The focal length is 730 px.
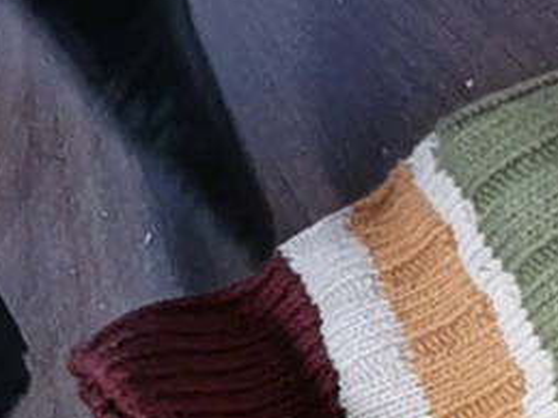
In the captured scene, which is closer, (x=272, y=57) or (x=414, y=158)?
(x=414, y=158)

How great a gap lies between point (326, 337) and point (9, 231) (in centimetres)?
11.2

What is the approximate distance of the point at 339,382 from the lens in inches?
4.08

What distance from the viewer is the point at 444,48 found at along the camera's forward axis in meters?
0.121

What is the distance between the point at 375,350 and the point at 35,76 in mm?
148

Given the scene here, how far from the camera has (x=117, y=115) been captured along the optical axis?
0.268ft

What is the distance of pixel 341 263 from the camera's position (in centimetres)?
11.1

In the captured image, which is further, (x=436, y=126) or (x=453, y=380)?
(x=436, y=126)

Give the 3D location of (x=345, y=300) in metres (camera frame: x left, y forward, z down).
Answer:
(-0.010, 0.108, 0.014)

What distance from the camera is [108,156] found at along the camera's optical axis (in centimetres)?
16.9

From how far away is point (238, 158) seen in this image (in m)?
0.094

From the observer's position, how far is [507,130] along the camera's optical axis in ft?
0.312

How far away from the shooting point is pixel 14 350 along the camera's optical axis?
0.108 meters

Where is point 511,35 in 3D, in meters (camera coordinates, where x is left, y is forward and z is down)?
(-0.038, 0.113, -0.028)

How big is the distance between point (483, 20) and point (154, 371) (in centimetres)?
7.7

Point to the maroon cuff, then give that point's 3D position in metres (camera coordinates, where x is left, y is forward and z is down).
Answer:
[222, 403], at (0.008, 0.098, 0.027)

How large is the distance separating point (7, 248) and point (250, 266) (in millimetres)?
86

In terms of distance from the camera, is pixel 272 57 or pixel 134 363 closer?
pixel 134 363
